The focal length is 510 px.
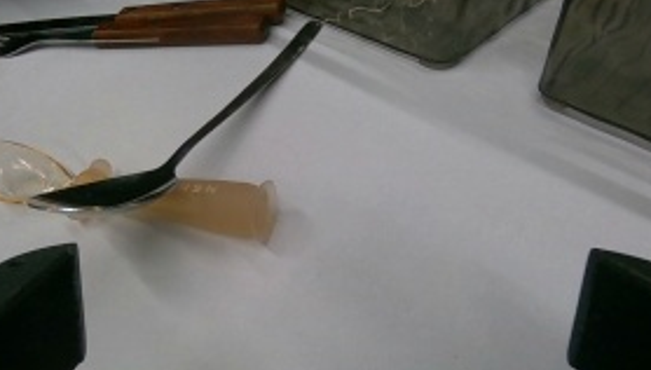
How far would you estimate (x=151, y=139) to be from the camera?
0.216 meters

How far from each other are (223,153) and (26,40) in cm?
17.1

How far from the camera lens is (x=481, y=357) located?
139 millimetres

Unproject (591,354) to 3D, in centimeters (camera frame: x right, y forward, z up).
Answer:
(4.4, 8.7, -2.8)

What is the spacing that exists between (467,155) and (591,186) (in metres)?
0.041

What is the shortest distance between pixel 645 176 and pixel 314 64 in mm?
140

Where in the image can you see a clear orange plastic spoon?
(211, 207)

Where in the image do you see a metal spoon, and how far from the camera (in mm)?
[223,118], 215 mm

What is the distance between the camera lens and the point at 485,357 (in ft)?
0.456

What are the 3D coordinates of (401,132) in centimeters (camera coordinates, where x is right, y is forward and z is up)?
(2.9, 20.6, 2.0)

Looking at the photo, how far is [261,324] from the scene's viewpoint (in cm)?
15.0

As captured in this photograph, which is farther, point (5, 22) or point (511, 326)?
point (5, 22)

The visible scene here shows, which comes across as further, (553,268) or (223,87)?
(223,87)

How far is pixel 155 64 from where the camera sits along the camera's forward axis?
25.9 cm

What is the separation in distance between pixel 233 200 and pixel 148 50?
0.145 m

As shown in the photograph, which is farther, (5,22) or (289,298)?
(5,22)

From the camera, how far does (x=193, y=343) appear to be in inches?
5.76

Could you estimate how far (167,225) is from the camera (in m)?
0.180

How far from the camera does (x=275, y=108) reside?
0.224 metres
